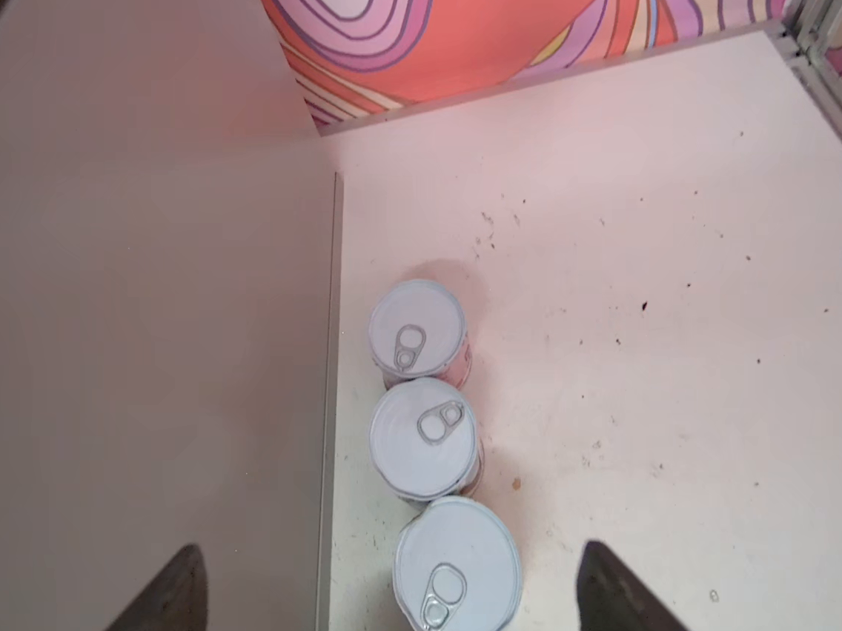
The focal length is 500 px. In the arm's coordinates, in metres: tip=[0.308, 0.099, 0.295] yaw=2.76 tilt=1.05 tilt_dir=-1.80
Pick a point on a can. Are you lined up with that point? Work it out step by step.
Can: at (453, 561)
Going straight down, the gripper lands at: (479, 605)
Offset right in the picture ≈ -0.013 m
Offset up in the picture ≈ 0.021 m
Picture right, in the arm's axes = (cos(yaw), sin(yaw)) = (cos(2.76), sin(2.76)) = (-0.928, 0.372)
Picture up, in the arm's axes = (-sin(yaw), cos(yaw)) = (-0.372, -0.928)
Move = offset right × picture right + offset up × picture up = -0.013 × (-0.928, 0.372) + 0.021 × (-0.372, -0.928) = (0.004, -0.024) m
Goal = tip + move = (0.308, 0.099) + (0.004, -0.024) = (0.312, 0.075) m
Length of the move = √(0.004² + (-0.024)²) = 0.024 m
Lined up (within 0.02 m)? 0.024 ≥ 0.02, so no
